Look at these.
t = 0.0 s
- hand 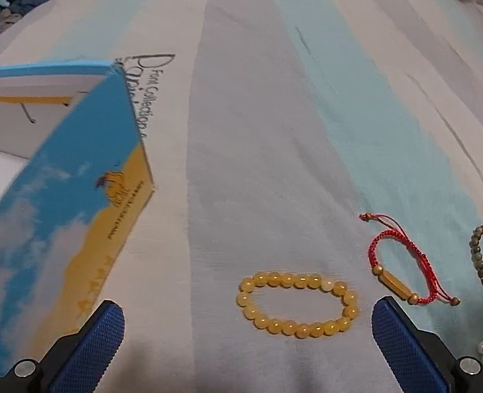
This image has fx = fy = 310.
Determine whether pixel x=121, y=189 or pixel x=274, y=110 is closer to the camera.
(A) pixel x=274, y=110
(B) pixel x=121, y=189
(B)
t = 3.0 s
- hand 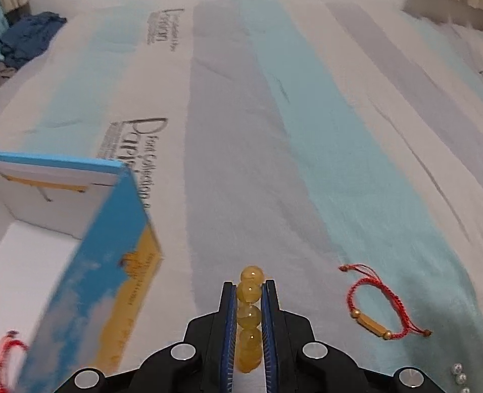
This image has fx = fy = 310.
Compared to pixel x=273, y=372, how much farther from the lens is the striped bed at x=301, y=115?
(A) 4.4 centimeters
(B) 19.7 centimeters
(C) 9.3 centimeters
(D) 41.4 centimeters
(D)
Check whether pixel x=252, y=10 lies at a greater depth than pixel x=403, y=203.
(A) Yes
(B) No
(A)
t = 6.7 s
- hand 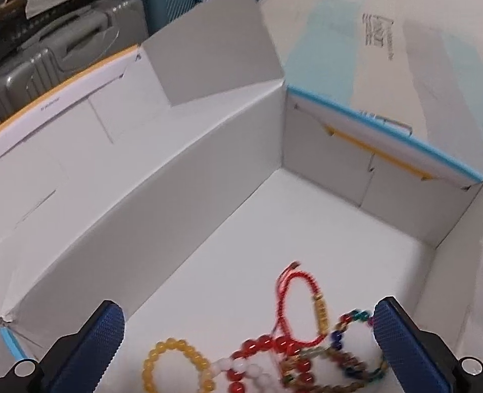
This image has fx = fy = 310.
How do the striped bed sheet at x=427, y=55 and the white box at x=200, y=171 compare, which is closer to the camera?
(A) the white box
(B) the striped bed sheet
(A)
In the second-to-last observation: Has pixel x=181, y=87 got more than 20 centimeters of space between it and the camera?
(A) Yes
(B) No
(A)
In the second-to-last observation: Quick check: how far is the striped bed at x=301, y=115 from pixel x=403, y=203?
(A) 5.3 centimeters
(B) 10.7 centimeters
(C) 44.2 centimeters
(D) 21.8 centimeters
(D)
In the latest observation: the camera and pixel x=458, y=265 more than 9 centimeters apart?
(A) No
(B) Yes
(B)
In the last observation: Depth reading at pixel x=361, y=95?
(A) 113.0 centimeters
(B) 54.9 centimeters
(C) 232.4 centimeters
(B)
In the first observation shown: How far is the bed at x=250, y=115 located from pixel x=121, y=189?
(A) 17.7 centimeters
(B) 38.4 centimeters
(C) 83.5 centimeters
(A)
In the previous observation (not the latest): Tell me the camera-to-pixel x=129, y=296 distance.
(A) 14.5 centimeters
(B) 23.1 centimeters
(B)
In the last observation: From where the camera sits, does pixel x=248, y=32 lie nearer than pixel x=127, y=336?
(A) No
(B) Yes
(A)
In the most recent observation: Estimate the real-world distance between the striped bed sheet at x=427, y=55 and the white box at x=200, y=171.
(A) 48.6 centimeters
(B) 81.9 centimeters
(B)
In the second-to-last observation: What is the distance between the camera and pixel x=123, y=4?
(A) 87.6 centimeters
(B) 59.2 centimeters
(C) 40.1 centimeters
(A)
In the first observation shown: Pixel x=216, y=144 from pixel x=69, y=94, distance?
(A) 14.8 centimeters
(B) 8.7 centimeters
(A)
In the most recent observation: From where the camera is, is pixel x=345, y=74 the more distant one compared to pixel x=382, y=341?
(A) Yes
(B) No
(A)
